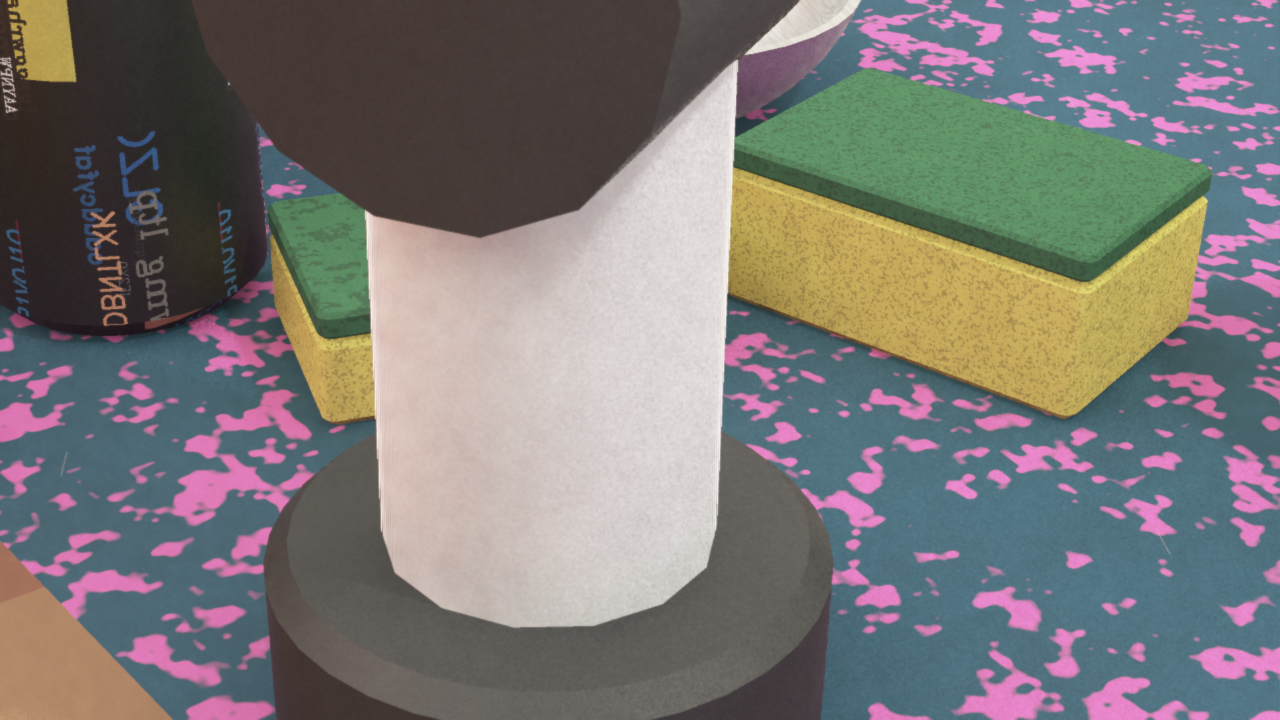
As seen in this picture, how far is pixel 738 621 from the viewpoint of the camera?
32.1 centimetres

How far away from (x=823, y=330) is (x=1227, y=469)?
9.5 centimetres

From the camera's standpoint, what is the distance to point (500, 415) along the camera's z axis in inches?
11.85

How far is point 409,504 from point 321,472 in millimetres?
40

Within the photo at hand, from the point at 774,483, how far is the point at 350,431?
0.113 meters

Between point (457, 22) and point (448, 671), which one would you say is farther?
point (448, 671)

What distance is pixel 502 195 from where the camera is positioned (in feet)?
0.883

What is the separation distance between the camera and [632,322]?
29.7 centimetres

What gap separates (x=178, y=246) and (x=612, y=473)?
17.9 cm

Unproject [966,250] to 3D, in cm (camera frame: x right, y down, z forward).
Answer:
(6.8, -2.3, 43.9)

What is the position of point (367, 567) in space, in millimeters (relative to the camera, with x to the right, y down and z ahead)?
(-43, 33, 332)

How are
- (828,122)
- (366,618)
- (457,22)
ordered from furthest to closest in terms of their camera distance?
(828,122) > (366,618) > (457,22)

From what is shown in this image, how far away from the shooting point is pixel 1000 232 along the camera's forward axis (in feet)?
1.417

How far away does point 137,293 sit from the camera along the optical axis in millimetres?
455

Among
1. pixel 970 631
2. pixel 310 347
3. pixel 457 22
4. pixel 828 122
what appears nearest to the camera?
pixel 457 22

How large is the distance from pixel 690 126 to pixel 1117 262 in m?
0.173

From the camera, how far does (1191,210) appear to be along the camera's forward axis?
0.459 metres

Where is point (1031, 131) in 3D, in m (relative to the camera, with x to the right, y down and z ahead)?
(0.088, -0.051, 0.476)

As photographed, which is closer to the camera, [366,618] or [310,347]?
[366,618]

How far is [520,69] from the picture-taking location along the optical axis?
0.259 meters

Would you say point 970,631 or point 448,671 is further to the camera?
point 970,631

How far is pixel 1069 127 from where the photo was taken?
478 mm

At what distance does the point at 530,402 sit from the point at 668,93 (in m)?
0.061
